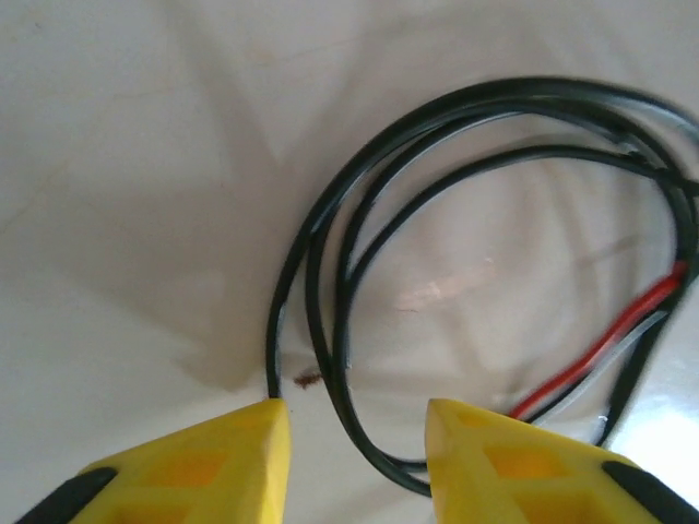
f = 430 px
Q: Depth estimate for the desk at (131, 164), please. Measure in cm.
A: 8.3 cm
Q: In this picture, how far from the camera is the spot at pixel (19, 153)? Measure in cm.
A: 7.8 cm
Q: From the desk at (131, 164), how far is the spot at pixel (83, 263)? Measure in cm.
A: 2.3 cm
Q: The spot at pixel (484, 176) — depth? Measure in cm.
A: 10.2 cm
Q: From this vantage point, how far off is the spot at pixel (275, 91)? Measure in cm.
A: 8.5 cm
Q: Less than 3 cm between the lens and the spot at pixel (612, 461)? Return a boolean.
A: false
